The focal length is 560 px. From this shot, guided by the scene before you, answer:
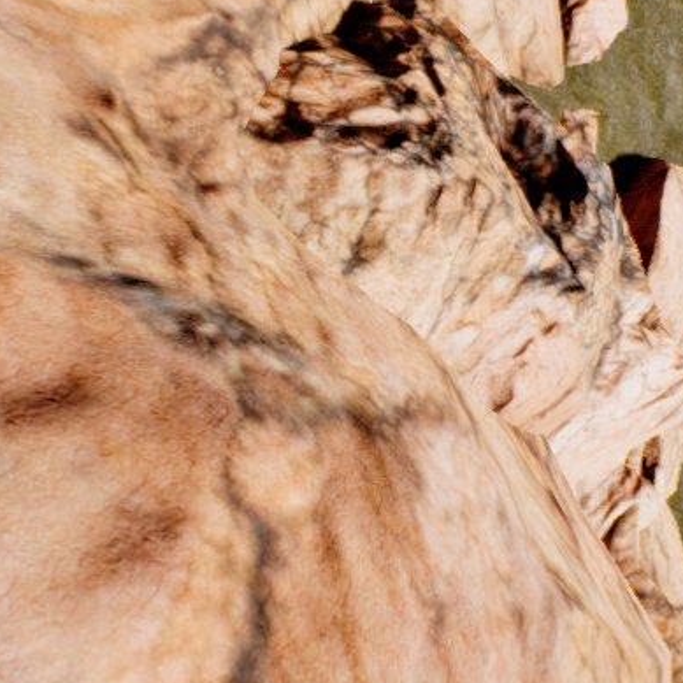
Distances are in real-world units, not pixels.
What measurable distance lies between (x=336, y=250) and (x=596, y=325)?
3.59m

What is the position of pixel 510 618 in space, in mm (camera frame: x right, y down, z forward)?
(912, 1460, 3074)

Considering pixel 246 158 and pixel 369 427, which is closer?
pixel 369 427

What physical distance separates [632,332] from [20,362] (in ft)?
25.3

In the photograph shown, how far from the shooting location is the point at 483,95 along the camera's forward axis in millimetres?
6693

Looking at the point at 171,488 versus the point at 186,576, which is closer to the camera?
the point at 186,576

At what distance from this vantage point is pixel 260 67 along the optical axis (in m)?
5.04

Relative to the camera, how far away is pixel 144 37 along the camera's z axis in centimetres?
440

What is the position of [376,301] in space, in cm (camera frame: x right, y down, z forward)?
(33, -38, 498)

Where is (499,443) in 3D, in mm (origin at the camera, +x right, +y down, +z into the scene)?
(1478, 920, 5182)

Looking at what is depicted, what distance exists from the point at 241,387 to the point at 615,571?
5254 mm

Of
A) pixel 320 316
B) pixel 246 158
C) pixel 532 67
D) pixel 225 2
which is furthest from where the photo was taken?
pixel 532 67

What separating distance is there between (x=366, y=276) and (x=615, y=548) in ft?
30.4

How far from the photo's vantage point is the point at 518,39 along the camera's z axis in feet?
35.8

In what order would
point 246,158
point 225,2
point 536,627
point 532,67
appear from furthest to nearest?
point 532,67, point 225,2, point 246,158, point 536,627

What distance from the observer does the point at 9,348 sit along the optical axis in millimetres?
2292

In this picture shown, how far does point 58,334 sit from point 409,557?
1.92m

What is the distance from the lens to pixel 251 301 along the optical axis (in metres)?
3.52

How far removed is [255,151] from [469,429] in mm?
2898

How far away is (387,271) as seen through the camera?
4947 millimetres

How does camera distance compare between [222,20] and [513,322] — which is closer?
[222,20]

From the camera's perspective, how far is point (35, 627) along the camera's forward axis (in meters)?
1.76

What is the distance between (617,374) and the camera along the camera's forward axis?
7.61 m
